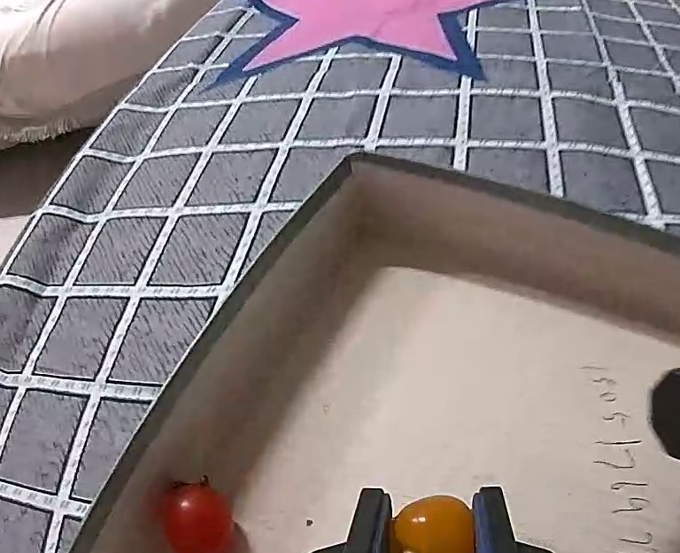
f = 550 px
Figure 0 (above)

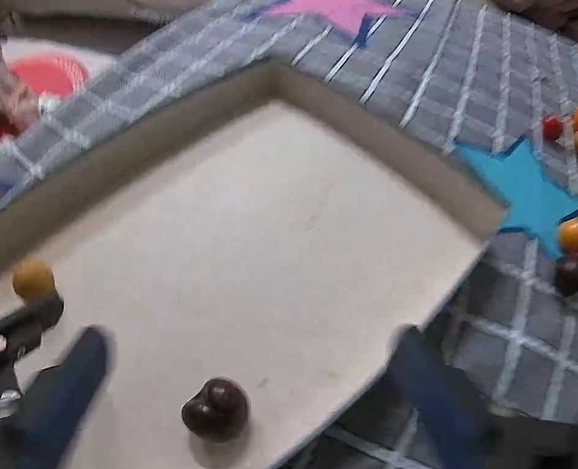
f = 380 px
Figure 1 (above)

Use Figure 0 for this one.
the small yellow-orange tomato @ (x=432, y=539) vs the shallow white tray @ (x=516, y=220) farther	The shallow white tray.
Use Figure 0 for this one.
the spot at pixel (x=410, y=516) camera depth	11.0 cm.
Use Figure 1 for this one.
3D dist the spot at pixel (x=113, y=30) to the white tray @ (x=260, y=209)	178.5 cm.
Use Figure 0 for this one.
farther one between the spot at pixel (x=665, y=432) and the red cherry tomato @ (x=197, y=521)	The red cherry tomato @ (x=197, y=521).
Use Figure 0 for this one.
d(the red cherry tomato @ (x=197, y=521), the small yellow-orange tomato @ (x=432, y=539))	5.9 cm.
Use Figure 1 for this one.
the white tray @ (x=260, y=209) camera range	22.5 cm.
